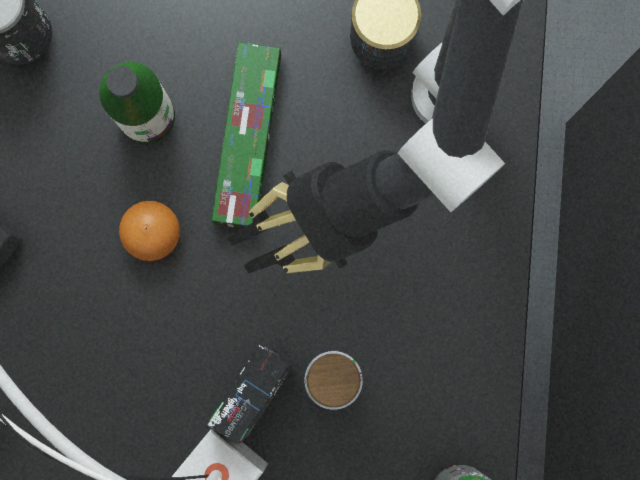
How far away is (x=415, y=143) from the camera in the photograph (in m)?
1.128

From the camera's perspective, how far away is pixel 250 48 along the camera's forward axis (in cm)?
155.6

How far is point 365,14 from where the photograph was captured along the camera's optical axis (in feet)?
4.877

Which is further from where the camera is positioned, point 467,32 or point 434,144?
point 434,144

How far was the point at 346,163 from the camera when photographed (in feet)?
5.195

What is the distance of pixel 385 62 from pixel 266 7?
15.8cm

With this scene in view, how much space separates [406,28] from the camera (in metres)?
1.485

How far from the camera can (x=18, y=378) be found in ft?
5.130

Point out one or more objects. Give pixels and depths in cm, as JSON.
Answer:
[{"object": "box", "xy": [250, 394], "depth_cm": 138.4}, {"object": "jar", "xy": [333, 380], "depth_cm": 143.9}]

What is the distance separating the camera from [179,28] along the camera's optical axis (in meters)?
1.598

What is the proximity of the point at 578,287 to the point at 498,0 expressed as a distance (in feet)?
4.193

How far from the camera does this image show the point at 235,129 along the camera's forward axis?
154.8 centimetres

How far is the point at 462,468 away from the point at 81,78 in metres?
0.609

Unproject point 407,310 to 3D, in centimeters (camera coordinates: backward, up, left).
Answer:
(-156.8, -7.9, -9.8)

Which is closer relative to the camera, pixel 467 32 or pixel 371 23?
pixel 467 32

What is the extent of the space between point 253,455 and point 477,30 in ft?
2.084

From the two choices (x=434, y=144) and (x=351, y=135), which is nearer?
(x=434, y=144)

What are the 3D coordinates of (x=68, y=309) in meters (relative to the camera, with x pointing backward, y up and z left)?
(-1.570, -0.078, 0.281)
